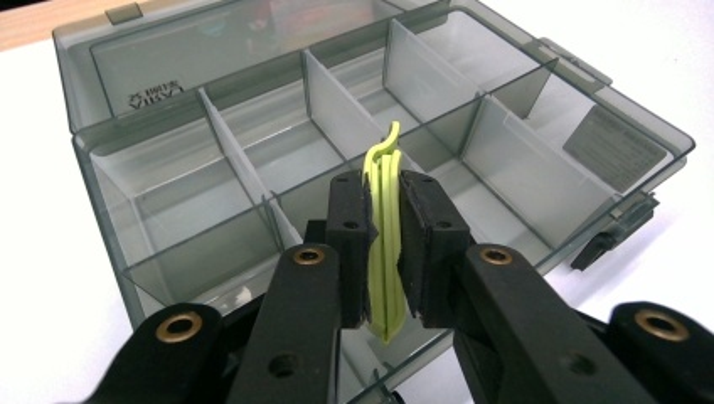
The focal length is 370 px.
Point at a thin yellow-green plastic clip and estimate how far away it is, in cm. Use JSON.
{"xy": [383, 159], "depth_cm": 9.9}
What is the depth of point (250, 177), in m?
0.131
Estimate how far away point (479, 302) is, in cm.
6.5
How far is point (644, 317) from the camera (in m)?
0.060
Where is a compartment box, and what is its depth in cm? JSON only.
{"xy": [236, 96], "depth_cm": 16.0}
